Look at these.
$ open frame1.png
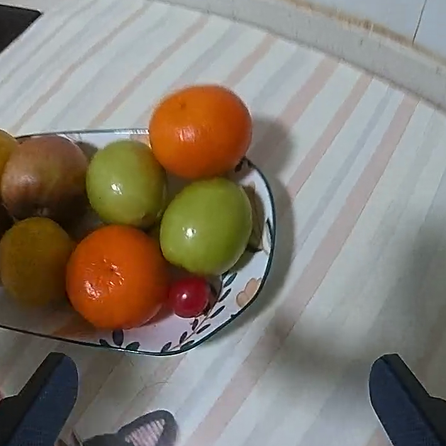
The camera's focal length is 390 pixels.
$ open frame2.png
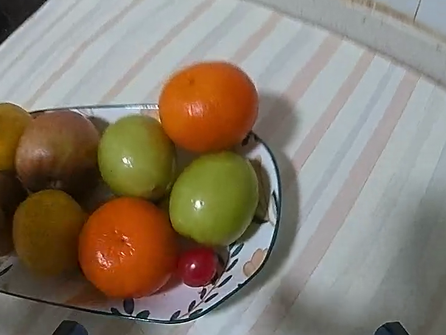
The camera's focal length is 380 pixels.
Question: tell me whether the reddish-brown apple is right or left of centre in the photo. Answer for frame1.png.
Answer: Left.

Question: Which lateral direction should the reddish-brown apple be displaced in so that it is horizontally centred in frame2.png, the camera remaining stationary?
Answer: Right.

